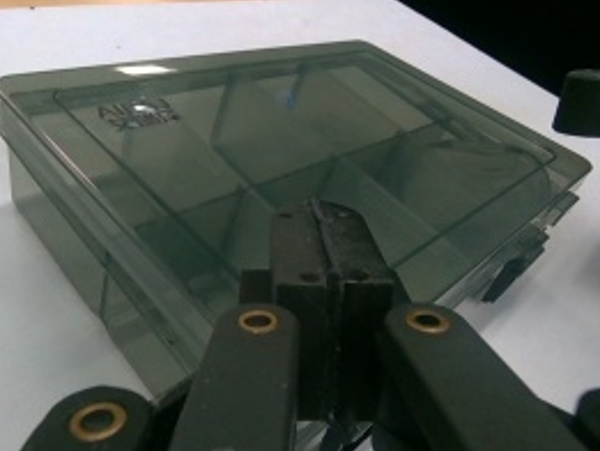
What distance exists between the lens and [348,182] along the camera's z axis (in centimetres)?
18.1

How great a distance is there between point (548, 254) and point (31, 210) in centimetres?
24.7

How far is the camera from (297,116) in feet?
0.67

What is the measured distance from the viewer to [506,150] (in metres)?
0.24

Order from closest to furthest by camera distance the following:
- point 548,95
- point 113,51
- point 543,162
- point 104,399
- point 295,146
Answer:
1. point 104,399
2. point 295,146
3. point 543,162
4. point 113,51
5. point 548,95

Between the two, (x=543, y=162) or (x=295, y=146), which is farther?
(x=543, y=162)

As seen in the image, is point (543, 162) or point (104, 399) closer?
point (104, 399)

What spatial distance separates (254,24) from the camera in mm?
366

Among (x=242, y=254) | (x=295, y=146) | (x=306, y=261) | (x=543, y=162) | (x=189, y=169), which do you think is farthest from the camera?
(x=543, y=162)

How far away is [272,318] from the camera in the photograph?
76mm

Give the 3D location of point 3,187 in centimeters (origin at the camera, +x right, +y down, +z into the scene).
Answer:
(-10.9, -1.4, 17.4)

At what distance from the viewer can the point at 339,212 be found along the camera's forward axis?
118 mm

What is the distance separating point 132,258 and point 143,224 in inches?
0.42

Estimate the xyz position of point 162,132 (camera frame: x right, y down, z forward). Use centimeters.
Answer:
(-4.6, -3.1, 16.2)

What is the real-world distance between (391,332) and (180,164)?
0.10 m

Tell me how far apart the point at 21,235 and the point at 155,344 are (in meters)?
0.08

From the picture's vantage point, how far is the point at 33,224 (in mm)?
163

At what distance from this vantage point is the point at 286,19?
0.40 meters

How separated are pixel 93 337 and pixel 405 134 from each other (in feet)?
0.50

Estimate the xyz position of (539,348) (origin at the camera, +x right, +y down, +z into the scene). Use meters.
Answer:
(0.099, 0.052, 0.216)

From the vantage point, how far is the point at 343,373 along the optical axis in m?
0.08

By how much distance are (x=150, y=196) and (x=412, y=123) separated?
141 mm
